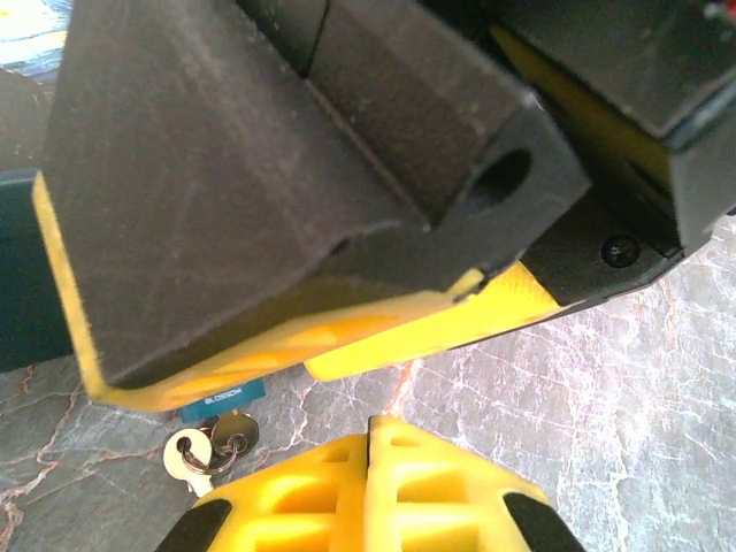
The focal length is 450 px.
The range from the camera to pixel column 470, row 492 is 0.07 metres.
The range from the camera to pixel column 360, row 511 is 0.06 metres.
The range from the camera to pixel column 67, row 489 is 0.12 metres.
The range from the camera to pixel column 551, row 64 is 0.04 metres.
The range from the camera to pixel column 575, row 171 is 0.04 metres.
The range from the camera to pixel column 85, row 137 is 0.05 metres.
